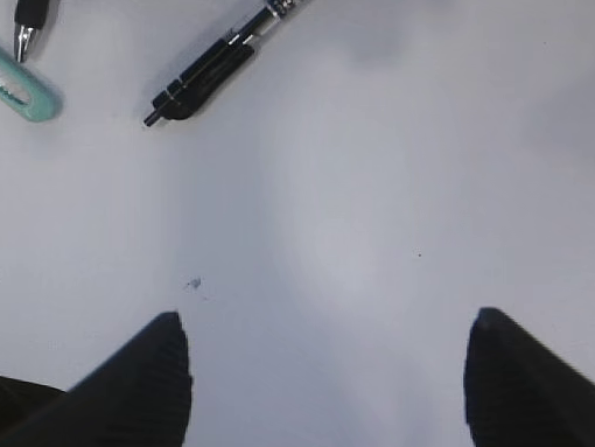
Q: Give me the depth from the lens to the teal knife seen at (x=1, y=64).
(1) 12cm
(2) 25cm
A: 2
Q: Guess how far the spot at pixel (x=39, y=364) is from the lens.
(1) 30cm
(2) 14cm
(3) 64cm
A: 1
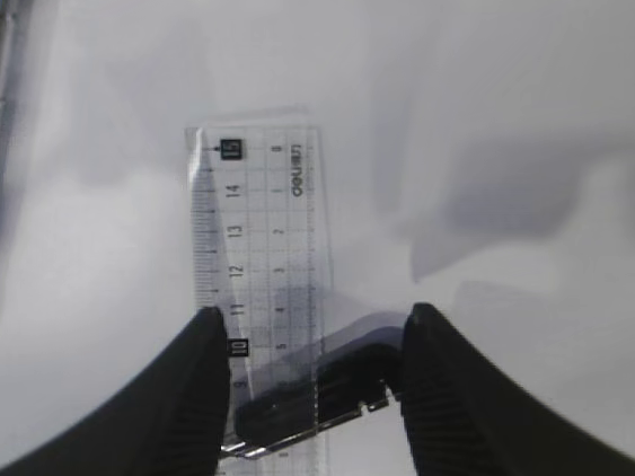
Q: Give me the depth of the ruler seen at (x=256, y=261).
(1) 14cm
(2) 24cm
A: 1
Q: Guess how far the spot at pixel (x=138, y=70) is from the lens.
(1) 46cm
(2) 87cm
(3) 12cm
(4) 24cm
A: 3
